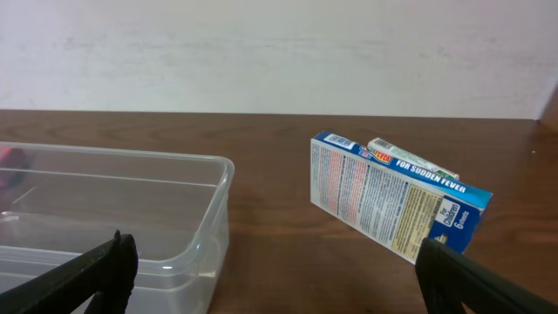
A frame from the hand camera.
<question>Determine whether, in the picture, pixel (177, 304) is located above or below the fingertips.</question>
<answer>Below.</answer>
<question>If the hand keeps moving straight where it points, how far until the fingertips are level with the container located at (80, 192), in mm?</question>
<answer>Approximately 205 mm.</answer>
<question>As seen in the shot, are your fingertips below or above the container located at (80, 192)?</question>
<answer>Below.</answer>
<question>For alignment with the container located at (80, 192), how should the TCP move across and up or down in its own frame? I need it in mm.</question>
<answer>Left: 229 mm, then down: 103 mm.</answer>
